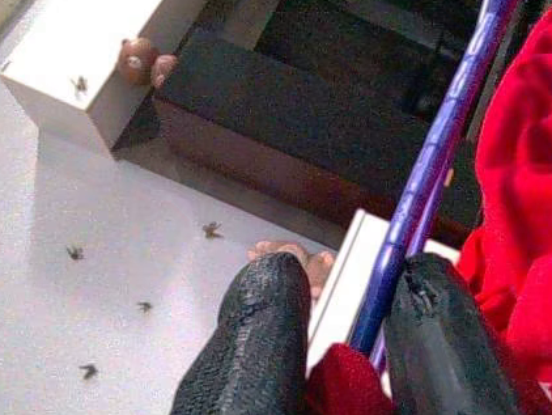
what's the gap in depth from pixel (408, 200) to pixel (527, 101)
=> Approximately 3.1 in.
Please report how much more distance separates the camera from pixel (134, 54) than from pixel (461, 350).
=> 49.5 in, approximately.
the depth at pixel (421, 343)?
=> Its depth is about 2.7 in.
What is the depth value of pixel (325, 369)?
=> About 3.0 in.
Please tell me the depth of pixel (268, 381) as seen from the camera.
=> It's about 2.4 in away.
I need the actual distance from pixel (461, 350) to pixel (527, 101), not the on-screen one.
=> ~5.8 in
